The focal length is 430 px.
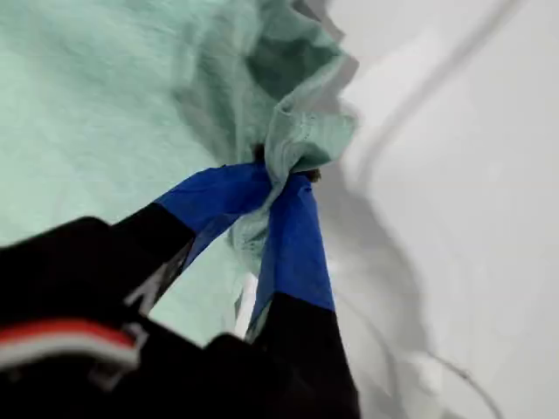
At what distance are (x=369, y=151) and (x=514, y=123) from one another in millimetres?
71

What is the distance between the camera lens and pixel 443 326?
266 millimetres

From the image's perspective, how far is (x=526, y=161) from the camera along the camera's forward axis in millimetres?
211

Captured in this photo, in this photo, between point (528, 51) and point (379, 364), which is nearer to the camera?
point (528, 51)

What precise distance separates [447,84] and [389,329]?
0.159m

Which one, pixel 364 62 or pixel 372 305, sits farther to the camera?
pixel 372 305

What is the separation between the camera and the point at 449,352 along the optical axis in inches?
10.73

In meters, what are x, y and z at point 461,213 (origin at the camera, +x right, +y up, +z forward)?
(0.100, -0.002, 0.234)

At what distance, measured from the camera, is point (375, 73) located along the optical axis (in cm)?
22.1

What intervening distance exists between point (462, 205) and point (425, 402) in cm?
14.7

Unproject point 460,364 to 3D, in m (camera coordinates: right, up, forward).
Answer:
(0.116, -0.098, 0.273)

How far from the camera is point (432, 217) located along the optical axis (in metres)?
0.241

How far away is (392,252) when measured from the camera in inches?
10.19

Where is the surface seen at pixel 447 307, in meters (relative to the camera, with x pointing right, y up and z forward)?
(0.103, -0.059, 0.260)

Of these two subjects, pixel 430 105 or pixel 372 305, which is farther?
pixel 372 305

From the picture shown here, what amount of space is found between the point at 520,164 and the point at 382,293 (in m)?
0.111

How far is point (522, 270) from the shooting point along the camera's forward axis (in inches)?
9.20

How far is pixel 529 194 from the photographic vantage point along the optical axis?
8.53 inches

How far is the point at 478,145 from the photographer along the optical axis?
8.51 inches

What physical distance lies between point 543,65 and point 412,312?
0.510 ft

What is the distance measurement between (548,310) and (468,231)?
0.061 meters
